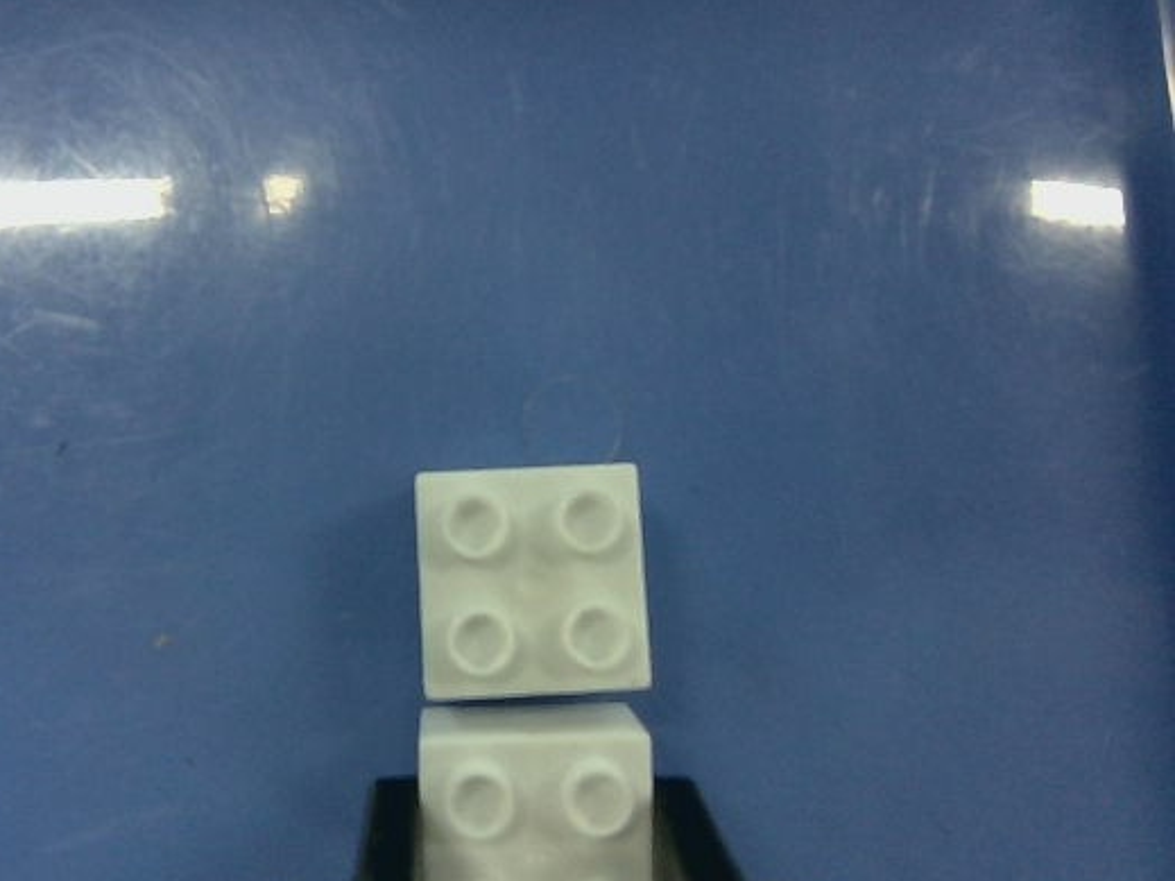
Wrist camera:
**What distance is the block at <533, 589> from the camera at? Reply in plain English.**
About 14.6 cm.

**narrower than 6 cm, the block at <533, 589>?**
Yes.

